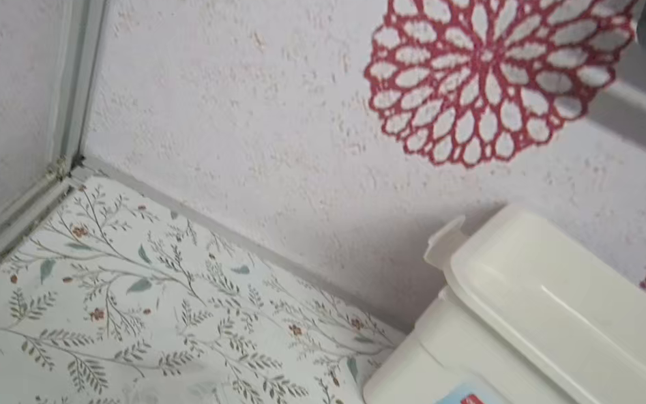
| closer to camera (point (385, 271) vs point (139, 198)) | Point (139, 198). |
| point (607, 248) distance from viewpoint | 61 centimetres. |
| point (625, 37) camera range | 51 centimetres. |
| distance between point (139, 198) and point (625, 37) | 48 centimetres. |
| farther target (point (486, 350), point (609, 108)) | Point (609, 108). |
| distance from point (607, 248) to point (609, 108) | 15 centimetres. |
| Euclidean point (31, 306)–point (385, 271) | 44 centimetres. |
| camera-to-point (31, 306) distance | 35 centimetres. |
